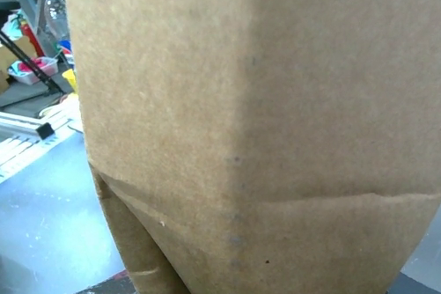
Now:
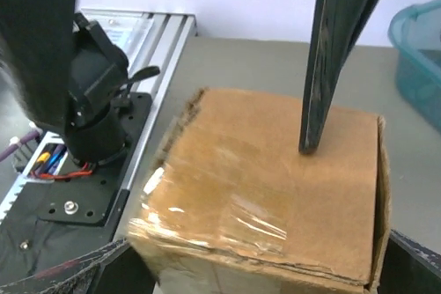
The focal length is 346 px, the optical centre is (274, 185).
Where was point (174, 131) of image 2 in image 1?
moved
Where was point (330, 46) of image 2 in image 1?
moved
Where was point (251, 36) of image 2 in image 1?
hidden
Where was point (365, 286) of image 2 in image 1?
moved
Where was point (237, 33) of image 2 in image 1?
hidden
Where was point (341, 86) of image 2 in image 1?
out of view
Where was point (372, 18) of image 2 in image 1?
out of view
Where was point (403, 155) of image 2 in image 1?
out of view
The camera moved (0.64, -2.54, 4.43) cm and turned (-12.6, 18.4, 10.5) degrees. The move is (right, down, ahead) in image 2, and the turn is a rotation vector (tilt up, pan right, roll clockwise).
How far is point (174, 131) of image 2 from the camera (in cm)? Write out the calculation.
Same point in image 1: it moved, so can't triangulate
Depth by eye ≈ 11.9 cm
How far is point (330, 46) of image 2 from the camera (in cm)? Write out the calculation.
Same point in image 1: it moved, so can't triangulate
Depth by eye ≈ 8.6 cm
